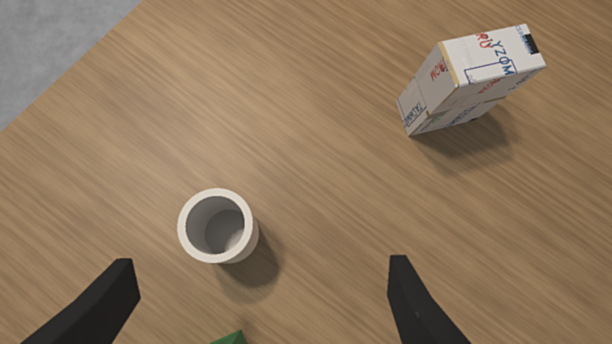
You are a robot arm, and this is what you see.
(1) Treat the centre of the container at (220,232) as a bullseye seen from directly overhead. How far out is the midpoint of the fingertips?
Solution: 3.4cm.
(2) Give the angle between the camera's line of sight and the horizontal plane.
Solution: 75°.
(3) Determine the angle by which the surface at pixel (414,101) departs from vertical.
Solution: 0°.
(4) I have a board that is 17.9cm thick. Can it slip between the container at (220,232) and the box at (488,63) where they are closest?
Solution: No.
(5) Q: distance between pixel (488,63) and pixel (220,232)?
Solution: 17.3cm.
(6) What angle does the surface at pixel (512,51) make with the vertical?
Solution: 90°.
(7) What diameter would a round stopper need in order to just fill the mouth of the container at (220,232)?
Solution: 2.8cm.
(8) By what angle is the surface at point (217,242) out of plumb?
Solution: 90°.
